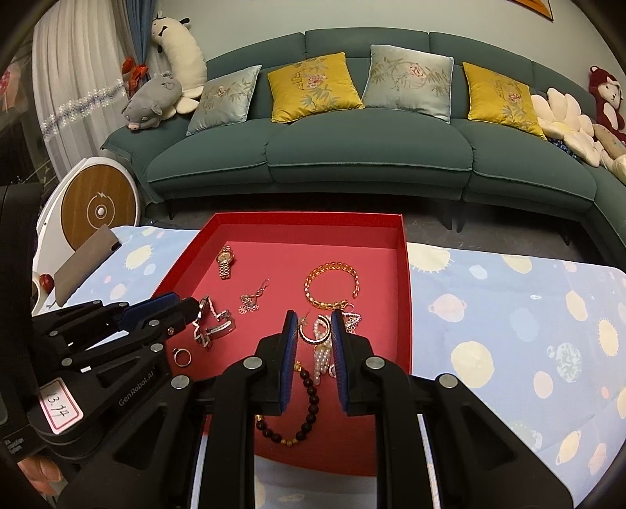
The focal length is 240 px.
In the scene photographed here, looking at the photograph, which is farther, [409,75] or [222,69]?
[222,69]

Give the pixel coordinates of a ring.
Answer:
[182, 356]

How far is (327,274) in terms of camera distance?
265 mm

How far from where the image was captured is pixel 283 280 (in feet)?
0.876

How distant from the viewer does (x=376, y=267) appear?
0.860 ft

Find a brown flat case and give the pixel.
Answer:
(83,266)

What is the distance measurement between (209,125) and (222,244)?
1099mm

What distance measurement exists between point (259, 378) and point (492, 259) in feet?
0.974

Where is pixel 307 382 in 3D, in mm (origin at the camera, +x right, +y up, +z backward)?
(-5, -103, -175)

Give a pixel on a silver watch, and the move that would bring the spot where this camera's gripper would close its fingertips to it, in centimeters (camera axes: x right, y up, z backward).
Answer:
(213, 323), offset (-10.6, -3.7, -10.0)

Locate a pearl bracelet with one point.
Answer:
[323, 361]

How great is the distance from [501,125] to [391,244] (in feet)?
3.275

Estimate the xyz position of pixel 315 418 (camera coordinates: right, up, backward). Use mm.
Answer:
(2, -126, -154)

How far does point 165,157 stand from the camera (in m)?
0.934

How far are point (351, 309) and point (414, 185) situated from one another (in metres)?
0.650

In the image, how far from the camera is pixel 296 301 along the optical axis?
0.244 metres

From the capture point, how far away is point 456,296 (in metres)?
0.217

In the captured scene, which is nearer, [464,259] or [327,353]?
[327,353]

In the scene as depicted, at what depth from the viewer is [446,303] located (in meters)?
0.214

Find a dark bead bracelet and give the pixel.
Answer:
(312, 407)

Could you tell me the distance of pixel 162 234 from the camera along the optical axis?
38.0cm

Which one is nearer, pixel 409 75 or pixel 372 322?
pixel 372 322

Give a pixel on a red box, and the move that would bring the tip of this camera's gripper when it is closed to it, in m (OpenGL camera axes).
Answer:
[405,274], offset (0.079, 0.018, -0.070)
